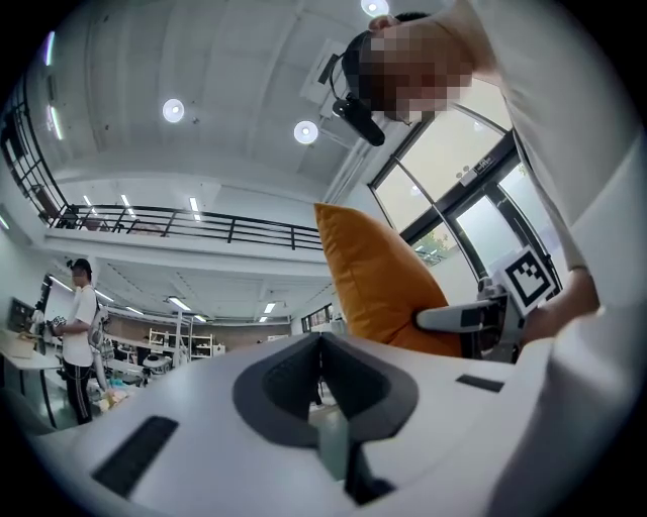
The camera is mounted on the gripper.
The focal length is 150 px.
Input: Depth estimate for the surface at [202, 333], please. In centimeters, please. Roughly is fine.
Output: 503 cm.
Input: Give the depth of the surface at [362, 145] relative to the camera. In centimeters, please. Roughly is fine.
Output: 305 cm.
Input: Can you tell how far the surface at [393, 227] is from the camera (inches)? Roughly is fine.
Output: 116 in.
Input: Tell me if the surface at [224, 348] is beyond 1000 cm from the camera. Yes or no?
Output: No.
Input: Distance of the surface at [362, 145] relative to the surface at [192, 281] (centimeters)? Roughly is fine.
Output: 493 cm.
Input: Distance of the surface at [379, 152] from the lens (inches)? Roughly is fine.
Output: 117 in.
